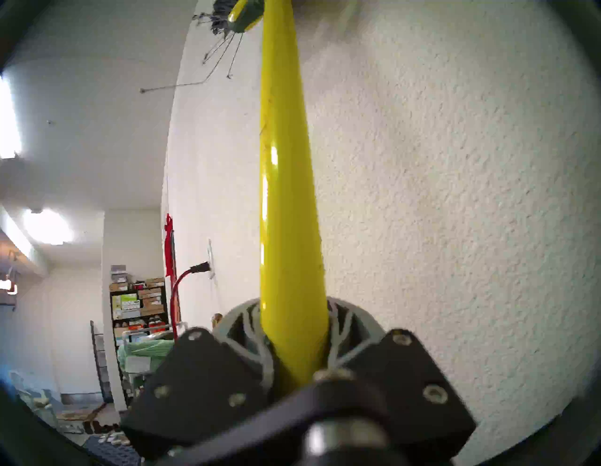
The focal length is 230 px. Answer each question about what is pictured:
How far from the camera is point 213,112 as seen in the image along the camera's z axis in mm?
687

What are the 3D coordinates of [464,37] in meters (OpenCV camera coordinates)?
(0.120, -0.137, 0.126)

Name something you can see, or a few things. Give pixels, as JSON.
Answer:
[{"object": "yellow pole", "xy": [286, 195]}]

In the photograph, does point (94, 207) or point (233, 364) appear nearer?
point (233, 364)

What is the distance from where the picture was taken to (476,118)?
0.428 feet

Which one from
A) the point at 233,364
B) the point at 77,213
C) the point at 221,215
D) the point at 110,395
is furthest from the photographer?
the point at 110,395

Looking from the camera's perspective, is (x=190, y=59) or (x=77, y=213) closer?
(x=190, y=59)

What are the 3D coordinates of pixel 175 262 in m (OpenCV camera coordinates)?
(-0.944, 0.264, 1.702)

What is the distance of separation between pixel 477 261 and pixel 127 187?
397.8cm

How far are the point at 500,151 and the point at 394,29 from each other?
0.479 ft

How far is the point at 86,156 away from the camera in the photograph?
7.671ft

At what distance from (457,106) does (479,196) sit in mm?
64

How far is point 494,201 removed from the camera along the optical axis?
12.6 centimetres

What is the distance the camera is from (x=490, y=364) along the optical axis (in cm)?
12.2

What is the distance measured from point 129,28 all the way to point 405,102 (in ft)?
7.830

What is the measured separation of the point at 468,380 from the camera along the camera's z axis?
0.434 feet

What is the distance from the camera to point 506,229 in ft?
0.393

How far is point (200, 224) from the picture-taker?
843mm
